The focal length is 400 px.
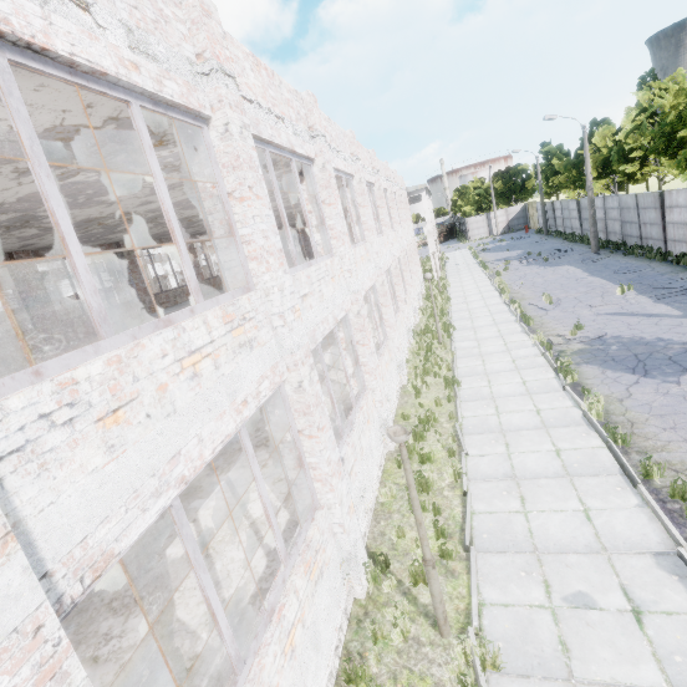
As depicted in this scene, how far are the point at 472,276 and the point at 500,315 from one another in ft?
45.0

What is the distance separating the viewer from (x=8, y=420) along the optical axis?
2146 mm

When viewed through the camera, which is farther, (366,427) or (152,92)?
(366,427)

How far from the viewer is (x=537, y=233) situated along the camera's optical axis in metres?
51.5

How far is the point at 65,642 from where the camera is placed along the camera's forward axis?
6.80ft

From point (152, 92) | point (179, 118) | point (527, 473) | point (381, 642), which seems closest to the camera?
point (152, 92)

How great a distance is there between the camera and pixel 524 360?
14.7m

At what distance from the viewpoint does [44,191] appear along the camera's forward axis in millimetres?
2712

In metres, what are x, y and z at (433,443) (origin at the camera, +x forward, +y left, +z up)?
(10.80, -2.38, -2.67)

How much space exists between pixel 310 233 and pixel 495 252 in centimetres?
4156

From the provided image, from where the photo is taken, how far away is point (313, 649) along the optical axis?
5.13m

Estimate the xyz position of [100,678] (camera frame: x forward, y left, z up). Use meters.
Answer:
(5.03, 3.16, -4.34)

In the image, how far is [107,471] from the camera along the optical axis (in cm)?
270

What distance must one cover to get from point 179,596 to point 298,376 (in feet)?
12.9

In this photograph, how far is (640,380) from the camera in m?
11.5

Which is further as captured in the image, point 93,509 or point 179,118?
point 179,118

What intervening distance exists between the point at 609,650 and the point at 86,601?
7.69 metres

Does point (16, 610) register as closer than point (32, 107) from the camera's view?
Yes

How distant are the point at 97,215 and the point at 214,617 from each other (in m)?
10.2

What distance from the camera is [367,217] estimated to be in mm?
13530

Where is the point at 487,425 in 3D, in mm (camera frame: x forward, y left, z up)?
(11085, -3888, -2213)

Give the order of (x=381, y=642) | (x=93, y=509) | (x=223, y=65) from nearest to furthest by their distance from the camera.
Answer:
(x=93, y=509), (x=223, y=65), (x=381, y=642)

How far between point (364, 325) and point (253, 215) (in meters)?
5.28
